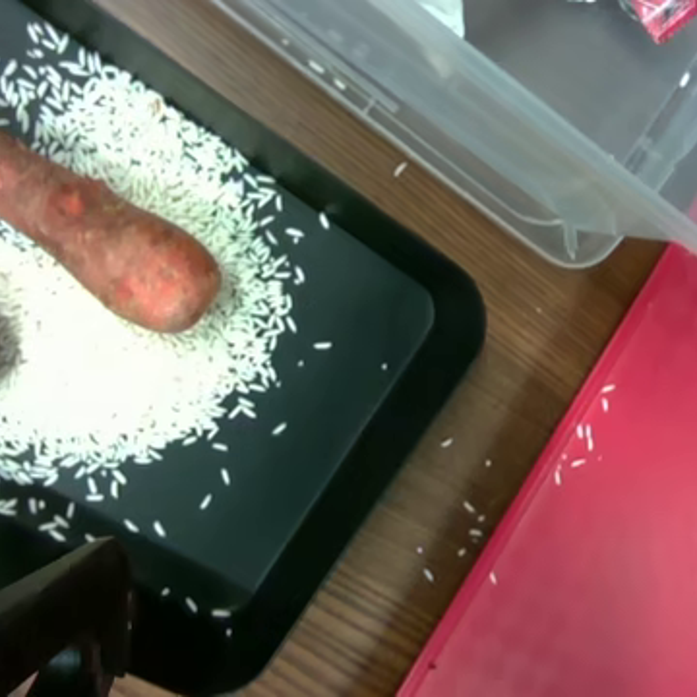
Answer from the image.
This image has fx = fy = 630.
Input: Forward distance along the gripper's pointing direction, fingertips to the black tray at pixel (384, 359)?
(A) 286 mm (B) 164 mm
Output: B
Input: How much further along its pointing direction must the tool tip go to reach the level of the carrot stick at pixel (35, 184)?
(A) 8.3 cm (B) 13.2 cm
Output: B
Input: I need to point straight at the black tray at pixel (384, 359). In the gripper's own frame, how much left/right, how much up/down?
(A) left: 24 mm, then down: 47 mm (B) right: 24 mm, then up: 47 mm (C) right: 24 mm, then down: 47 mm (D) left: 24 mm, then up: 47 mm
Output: A
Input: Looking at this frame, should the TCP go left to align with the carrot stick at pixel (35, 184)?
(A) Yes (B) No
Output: A
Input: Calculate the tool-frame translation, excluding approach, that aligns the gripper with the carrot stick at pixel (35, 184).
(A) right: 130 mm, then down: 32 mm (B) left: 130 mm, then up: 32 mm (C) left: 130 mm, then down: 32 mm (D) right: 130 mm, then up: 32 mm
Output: B
